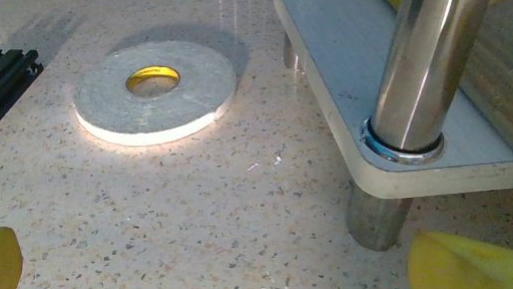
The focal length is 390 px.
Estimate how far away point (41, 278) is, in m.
0.187
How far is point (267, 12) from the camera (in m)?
0.397
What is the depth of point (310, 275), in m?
0.179
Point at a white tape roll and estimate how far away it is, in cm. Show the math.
Pixel: (155, 89)
Opposite edges: (76, 113), (234, 73)
Apparent span = sqrt((234 - 76)^2 + (113 - 73)^2) = 163 px
Physical span: about 11.9 cm
Distance = focal length * physical span / apparent span = 390 * 11.9 / 163 = 28.5 cm
